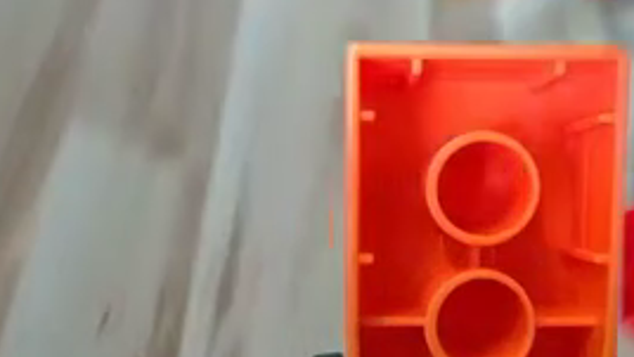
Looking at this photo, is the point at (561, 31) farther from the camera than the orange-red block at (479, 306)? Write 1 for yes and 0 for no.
1
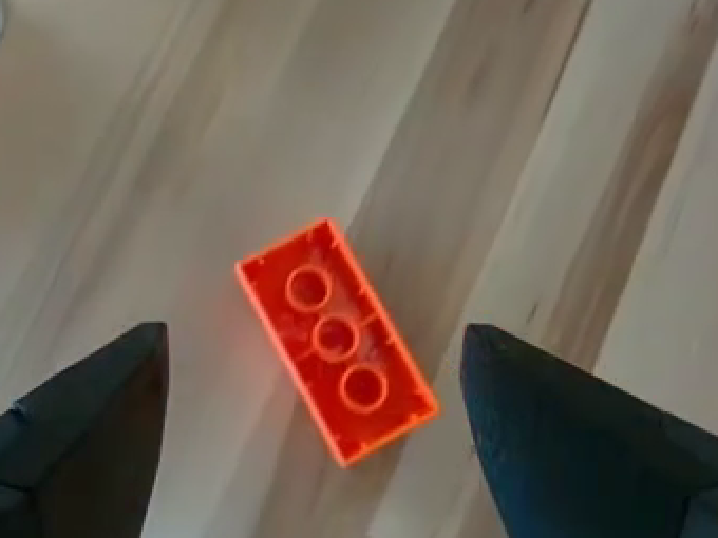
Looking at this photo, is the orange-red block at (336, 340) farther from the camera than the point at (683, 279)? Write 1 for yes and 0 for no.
0
